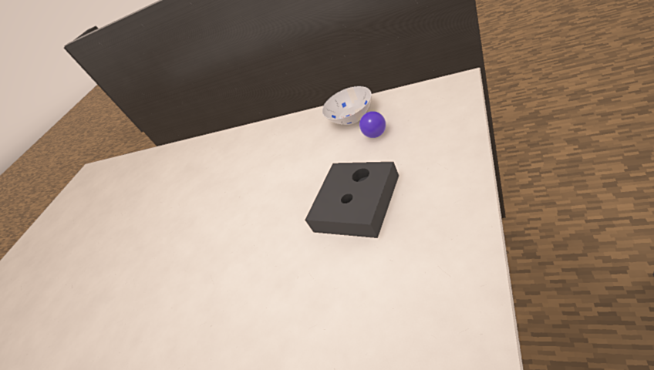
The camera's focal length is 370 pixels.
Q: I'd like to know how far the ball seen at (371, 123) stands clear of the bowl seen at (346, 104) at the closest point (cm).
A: 1.8
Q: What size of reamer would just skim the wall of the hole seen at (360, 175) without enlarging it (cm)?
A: 2.6
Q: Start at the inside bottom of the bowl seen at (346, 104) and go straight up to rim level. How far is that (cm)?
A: 2.8
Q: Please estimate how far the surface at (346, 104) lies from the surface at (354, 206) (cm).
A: 27.9
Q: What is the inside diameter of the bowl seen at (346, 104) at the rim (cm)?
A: 9.0
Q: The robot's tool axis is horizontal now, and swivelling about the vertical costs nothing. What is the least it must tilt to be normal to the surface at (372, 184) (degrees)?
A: 90
